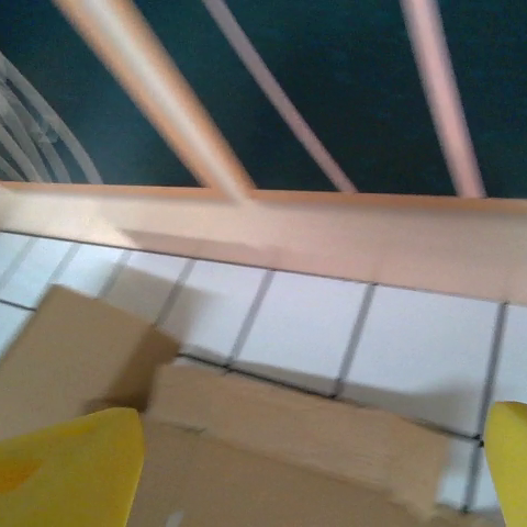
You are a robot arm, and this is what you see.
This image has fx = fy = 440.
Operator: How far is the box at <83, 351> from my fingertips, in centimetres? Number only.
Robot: 33.6
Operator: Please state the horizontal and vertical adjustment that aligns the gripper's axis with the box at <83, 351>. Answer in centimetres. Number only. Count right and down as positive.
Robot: [-18.9, 15.6]
